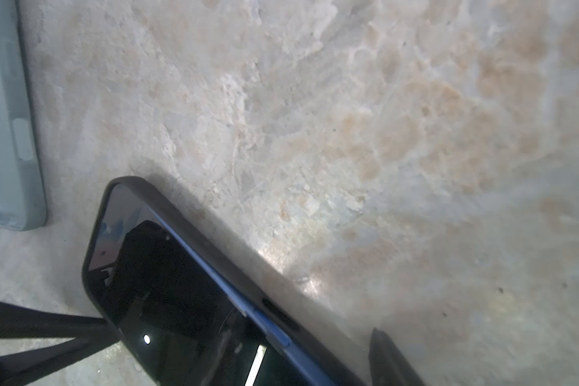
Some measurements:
hand move to the phone ... left by 2.1 cm, down by 1.7 cm, forward by 0.3 cm
